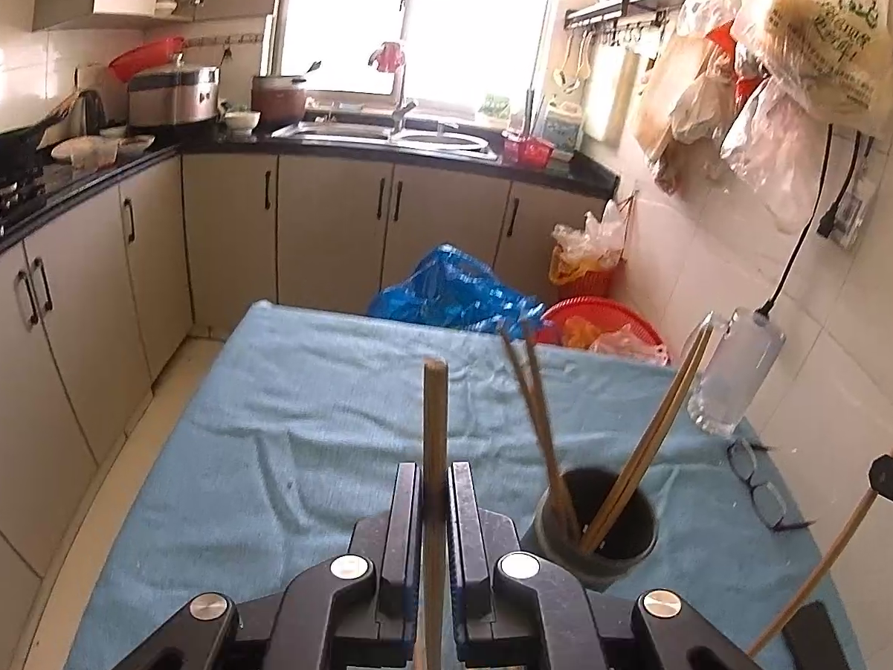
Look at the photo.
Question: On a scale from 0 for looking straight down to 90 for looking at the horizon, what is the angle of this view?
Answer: Around 59 deg

